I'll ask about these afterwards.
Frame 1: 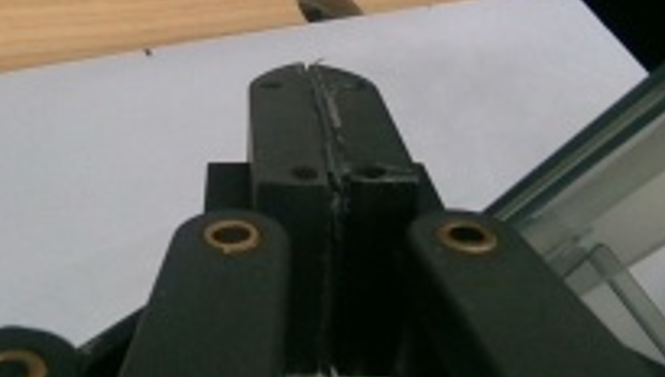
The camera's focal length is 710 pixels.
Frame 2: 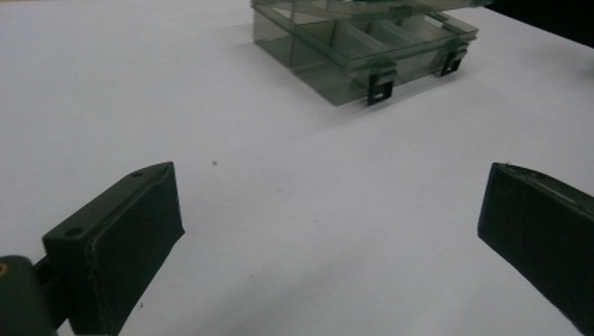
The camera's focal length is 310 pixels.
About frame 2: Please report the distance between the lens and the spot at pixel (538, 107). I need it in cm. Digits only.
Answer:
30.8
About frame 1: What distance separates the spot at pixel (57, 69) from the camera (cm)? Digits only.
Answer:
22.5
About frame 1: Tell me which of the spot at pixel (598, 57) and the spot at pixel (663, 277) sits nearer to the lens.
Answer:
spot at pixel (663, 277)
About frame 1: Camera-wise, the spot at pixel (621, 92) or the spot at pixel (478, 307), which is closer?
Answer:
spot at pixel (478, 307)
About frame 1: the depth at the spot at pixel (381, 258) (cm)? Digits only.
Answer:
8.3
